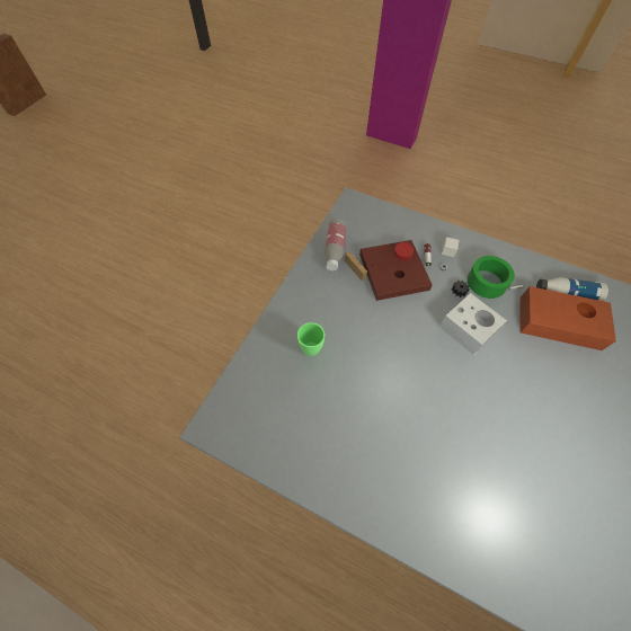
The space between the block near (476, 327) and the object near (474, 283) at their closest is 52 millimetres.
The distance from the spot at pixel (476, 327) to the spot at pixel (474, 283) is 148 millimetres.
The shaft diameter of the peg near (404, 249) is 49 millimetres.
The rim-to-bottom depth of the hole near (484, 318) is 38 millimetres.
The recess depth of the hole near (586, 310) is 21 millimetres.
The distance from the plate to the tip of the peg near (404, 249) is 15 millimetres.
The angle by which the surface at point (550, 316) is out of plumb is 90 deg.
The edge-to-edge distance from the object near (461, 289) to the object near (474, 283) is 11 millimetres.
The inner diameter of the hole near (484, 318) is 46 millimetres.
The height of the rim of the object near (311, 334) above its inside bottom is 69 millimetres.
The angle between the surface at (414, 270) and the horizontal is 0 deg.
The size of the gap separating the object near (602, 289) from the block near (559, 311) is 11 millimetres.
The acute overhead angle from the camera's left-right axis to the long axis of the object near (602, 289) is 9 deg.
